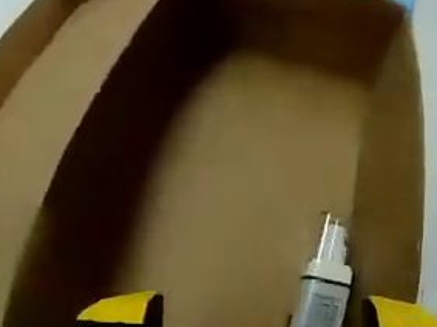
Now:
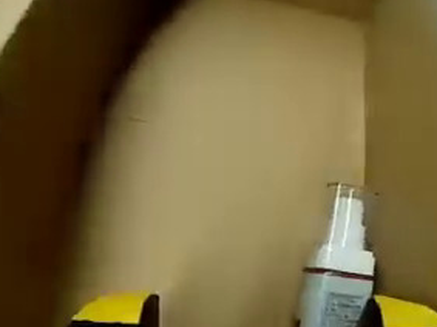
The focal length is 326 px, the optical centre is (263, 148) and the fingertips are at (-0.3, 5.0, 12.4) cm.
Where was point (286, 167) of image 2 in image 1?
[291, 199]
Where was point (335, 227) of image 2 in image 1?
[323, 246]
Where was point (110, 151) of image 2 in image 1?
[156, 183]
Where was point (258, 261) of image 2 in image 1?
[264, 269]
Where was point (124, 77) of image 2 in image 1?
[169, 123]
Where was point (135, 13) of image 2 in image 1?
[179, 68]
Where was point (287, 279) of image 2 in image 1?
[286, 284]
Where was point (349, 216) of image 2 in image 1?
[334, 238]
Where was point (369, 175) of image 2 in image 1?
[356, 208]
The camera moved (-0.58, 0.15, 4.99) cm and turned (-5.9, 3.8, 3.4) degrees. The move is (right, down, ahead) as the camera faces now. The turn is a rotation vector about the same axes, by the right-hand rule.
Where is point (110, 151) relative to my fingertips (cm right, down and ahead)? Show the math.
Match in image 1: (156, 183)
Lens distortion: too large to triangulate
Estimated depth ~ 15.4 cm
Right of the camera ~ -7.9 cm
Down from the camera ~ 0.2 cm
From the fingertips = (right, down, depth) - fingertips = (-7.9, 0.2, 15.4) - (-0.3, 5.0, 12.4) = (-7.6, -4.8, 3.0) cm
Would closing now pinch that exact spot? no
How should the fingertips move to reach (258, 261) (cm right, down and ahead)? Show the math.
Match in image 1: (264, 269)
Lens distortion: too large to triangulate
Estimated depth ~ 14.7 cm
Right of the camera ~ -0.2 cm
Down from the camera ~ 5.3 cm
From the fingertips = (right, down, depth) - fingertips = (-0.2, 5.3, 14.7) - (-0.3, 5.0, 12.4) = (0.1, 0.3, 2.3) cm
Would closing now pinch that exact spot? no
